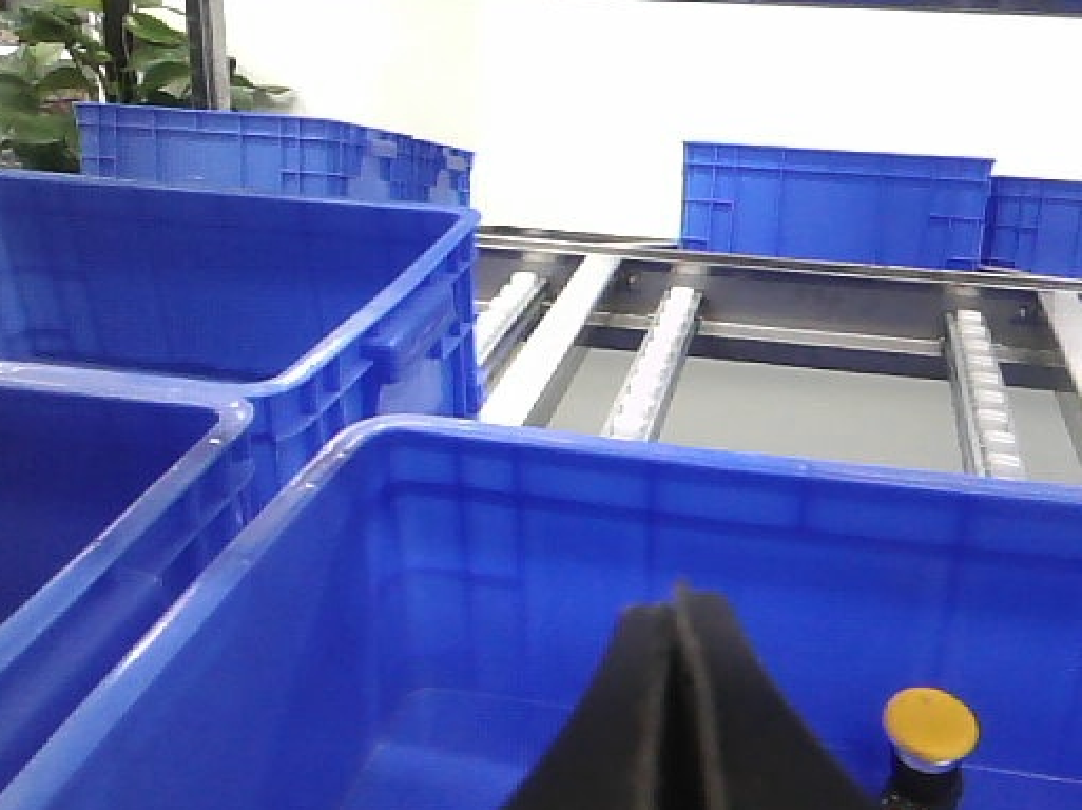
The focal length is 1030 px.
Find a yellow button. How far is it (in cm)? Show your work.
Position in the image: (929, 724)
Edge pixels: (884, 726), (977, 726)
Apparent span = 977 − 884 = 93 px
True span ≈ 3.8 cm
Depth = focal length × true span / apparent span = 1030 × 3.8 / 93 = 42.1 cm
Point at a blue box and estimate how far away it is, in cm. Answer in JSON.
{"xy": [114, 486], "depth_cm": 52.1}
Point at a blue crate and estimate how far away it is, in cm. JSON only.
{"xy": [319, 311], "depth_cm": 82.5}
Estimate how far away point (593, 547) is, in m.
0.484
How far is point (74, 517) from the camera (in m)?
0.536
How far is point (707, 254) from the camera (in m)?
1.101
